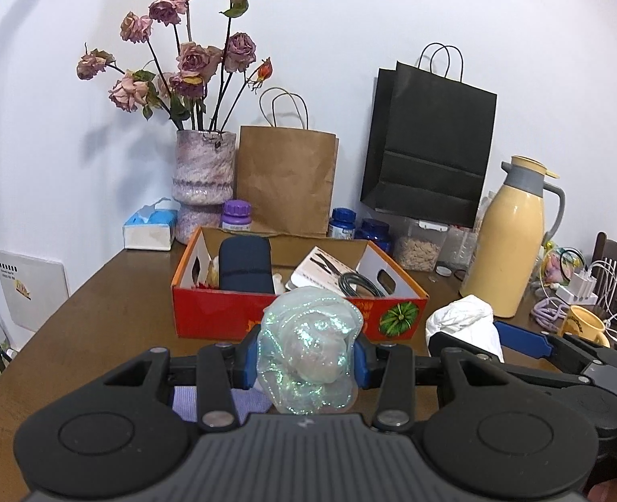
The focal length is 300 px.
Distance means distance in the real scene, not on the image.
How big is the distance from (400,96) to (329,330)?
0.561m

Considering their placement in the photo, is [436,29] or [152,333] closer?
[152,333]

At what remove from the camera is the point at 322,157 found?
0.599m

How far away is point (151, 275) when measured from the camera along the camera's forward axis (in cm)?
45.8

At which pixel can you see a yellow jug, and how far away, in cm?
(508,238), 46.4 cm

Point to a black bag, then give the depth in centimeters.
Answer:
[429, 150], 56.5 centimeters

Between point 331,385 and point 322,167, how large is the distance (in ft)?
1.771

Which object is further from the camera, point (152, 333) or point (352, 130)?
point (352, 130)

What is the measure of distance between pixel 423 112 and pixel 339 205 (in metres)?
0.294

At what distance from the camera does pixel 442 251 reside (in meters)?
0.765

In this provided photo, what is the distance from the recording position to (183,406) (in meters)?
0.231

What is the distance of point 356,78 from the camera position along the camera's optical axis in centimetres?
59.9

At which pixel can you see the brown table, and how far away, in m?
(108,311), 0.341 m

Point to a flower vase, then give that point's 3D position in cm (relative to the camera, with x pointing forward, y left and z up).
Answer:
(202,182), at (53.8, 20.3, 13.1)

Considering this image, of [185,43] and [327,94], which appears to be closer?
[185,43]

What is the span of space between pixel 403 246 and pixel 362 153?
0.766ft

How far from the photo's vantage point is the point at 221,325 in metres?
0.331

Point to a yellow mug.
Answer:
[581,327]

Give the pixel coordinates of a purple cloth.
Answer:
[244, 401]

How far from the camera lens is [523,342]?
176 millimetres

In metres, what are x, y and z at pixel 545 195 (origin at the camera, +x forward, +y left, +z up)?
(0.718, -0.749, 0.182)

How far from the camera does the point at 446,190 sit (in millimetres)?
591

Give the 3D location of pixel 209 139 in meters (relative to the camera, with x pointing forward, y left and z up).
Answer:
(0.511, 0.185, 0.209)
